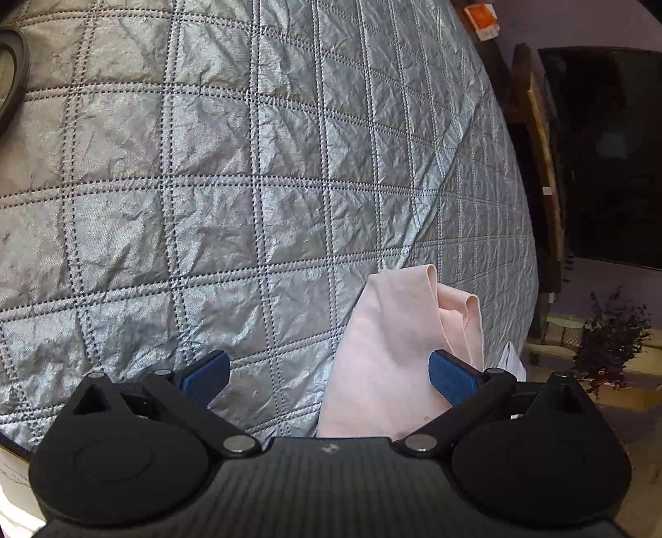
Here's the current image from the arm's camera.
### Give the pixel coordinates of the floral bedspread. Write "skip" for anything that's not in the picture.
skip

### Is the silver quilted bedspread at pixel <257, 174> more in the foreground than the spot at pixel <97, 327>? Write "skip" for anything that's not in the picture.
Nope

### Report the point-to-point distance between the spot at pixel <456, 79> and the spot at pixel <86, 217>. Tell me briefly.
About 41.1 cm, straight-line.

